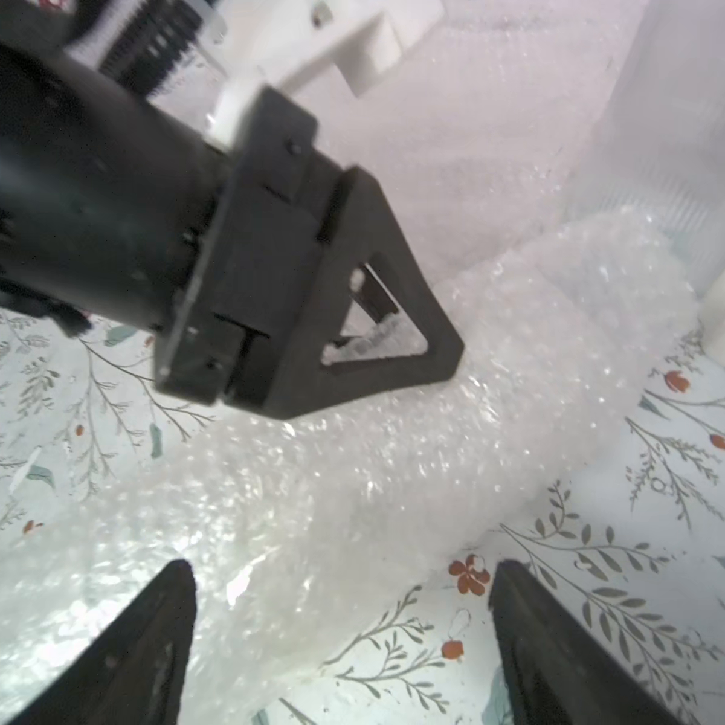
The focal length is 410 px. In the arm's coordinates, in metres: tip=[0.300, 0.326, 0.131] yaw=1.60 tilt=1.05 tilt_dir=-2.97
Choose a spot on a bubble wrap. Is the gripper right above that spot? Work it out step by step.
Bubble wrap: at (315, 512)
Spot straight below the gripper: (394, 606)
Error right in the picture ≈ -0.019 m
Error up in the picture ≈ 0.025 m
Picture right, in the arm's axes = (cos(yaw), sin(yaw)) = (cos(1.60), sin(1.60)) = (-0.029, 1.000)
Picture up, in the arm's axes = (-sin(yaw), cos(yaw)) = (-1.000, -0.029)
Move = error right * picture right + error up * picture up = -0.019 * (-0.029, 1.000) + 0.025 * (-1.000, -0.029) = (-0.024, -0.020) m
New position = tip + move = (0.300, 0.326) + (-0.024, -0.020) = (0.276, 0.306) m
Distance to move = sqrt((-0.024)^2 + (-0.020)^2) = 0.031 m
Lined up (within 0.02 m)? 0.031 >= 0.02, so no
